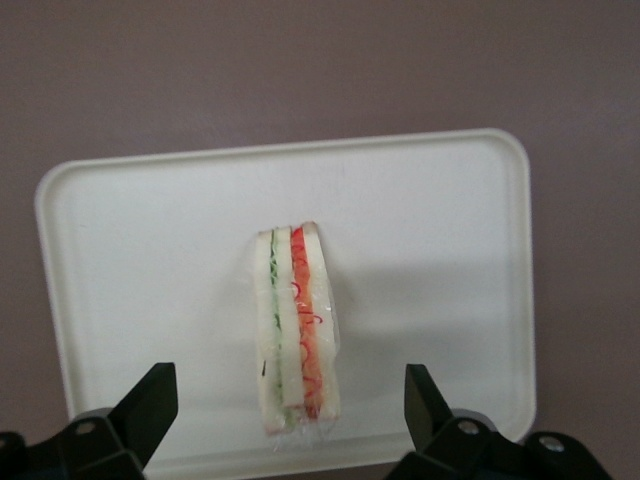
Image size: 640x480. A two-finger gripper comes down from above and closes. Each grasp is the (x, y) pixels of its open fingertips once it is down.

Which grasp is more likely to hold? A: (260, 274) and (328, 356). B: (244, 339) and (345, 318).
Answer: B

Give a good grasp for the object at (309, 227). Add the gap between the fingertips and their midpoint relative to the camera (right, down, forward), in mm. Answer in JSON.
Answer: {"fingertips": [[241, 323], [348, 309]], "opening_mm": 71, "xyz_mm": [-18, 47, 255]}

